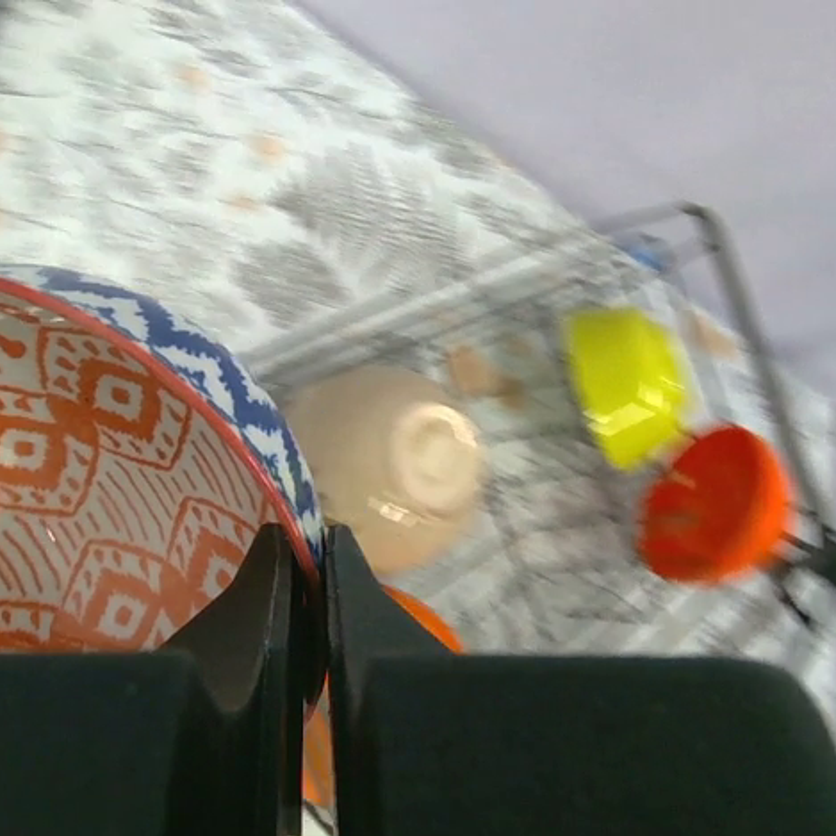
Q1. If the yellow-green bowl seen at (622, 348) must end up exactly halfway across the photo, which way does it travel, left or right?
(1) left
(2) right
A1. (1) left

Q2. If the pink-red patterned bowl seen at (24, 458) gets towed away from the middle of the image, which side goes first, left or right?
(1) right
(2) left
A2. (2) left

